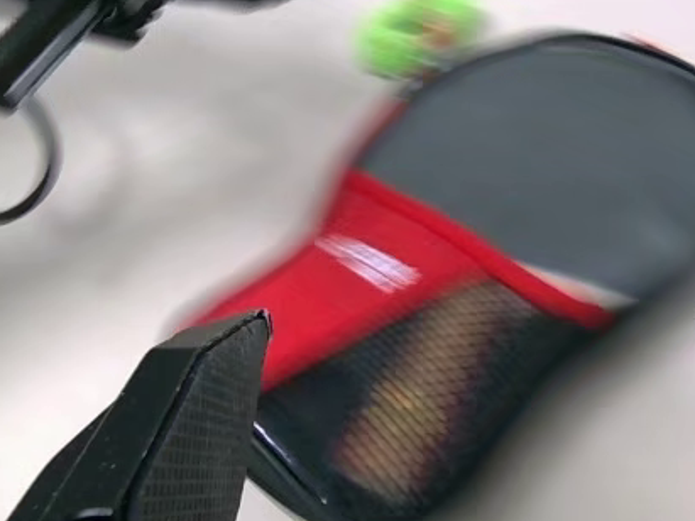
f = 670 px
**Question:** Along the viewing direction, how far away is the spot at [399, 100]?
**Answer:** Depth: 334 millimetres.

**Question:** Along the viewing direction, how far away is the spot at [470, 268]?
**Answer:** Depth: 244 millimetres.

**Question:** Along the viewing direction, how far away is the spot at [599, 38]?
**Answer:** Depth: 336 millimetres.

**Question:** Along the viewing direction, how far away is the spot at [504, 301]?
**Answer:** Depth: 231 millimetres.

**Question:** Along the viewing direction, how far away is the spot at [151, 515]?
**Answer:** Depth: 65 millimetres.

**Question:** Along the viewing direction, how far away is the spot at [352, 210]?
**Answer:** Depth: 280 millimetres.

